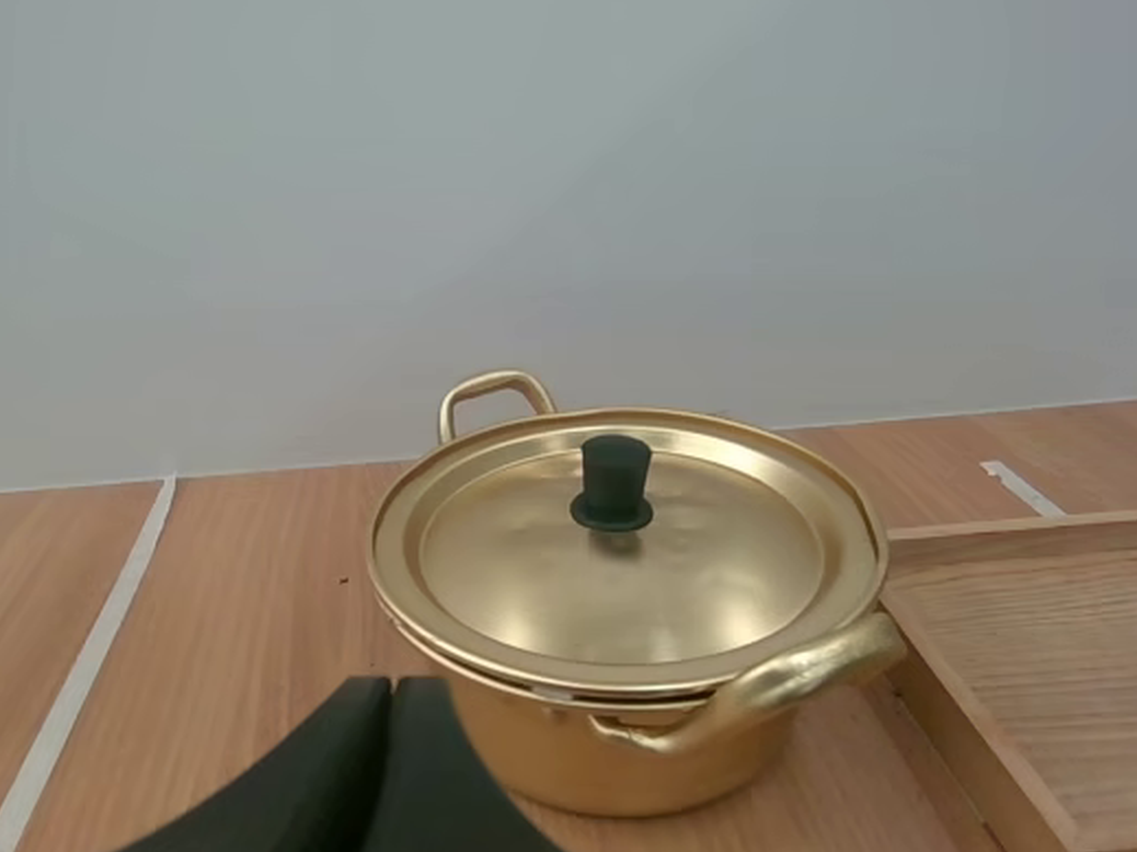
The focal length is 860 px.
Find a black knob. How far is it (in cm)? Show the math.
Position in the image: (614, 482)
Edges: (611, 434), (611, 531)
Apparent span = 531 − 434 = 97 px
Actual span ≈ 3.1 cm
Depth = focal length × actual span / apparent span = 860 × 3.1 / 97 = 27.5 cm
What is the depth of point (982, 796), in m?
0.26
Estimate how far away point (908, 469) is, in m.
0.45
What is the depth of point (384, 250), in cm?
43.2
